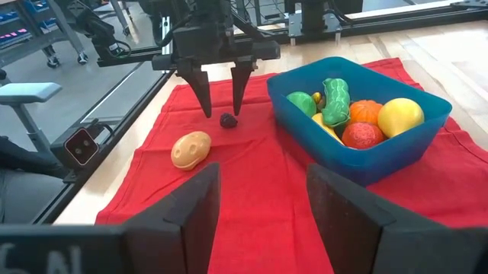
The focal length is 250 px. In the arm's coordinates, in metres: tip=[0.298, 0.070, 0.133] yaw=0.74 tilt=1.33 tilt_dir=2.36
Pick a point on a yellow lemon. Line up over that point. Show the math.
Yellow lemon: pixel (400, 116)
Going straight down, the gripper lands: below the picture
Offset right in the picture ≈ 0.143 m
Offset up in the picture ≈ 0.143 m
Picture right, in the arm's axes = (cos(yaw), sin(yaw)) = (cos(0.74), sin(0.74)) = (0.738, 0.674)
Picture up, in the arm's axes = (-sin(yaw), cos(yaw)) = (-0.674, 0.738)
Move = offset right · picture right + offset up · picture up = 0.143 · (0.738, 0.674) + 0.143 · (-0.674, 0.738) = (0.009, 0.202) m
Target = tip + move = (0.298, 0.070) + (0.009, 0.202) = (0.307, 0.272) m
Length of the move = √(0.009² + 0.202²) = 0.202 m
Lined up to begin with (within 0.02 m)? 0.202 ≥ 0.02, so no
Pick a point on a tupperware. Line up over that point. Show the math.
Tupperware: pixel (396, 163)
Going straight down, the gripper lands: below the picture
Offset right in the picture ≈ 0.130 m
Offset up in the picture ≈ 0.113 m
Picture right, in the arm's axes = (cos(yaw), sin(yaw)) = (cos(0.74), sin(0.74)) = (0.738, 0.674)
Picture up, in the arm's axes = (-sin(yaw), cos(yaw)) = (-0.674, 0.738)
Move = offset right · picture right + offset up · picture up = 0.130 · (0.738, 0.674) + 0.113 · (-0.674, 0.738) = (0.020, 0.171) m
Target = tip + move = (0.298, 0.070) + (0.020, 0.171) = (0.318, 0.241) m
Length of the move = √(0.020² + 0.171²) = 0.172 m
Lined up to begin with (within 0.02 m)? 0.172 ≥ 0.02, so no
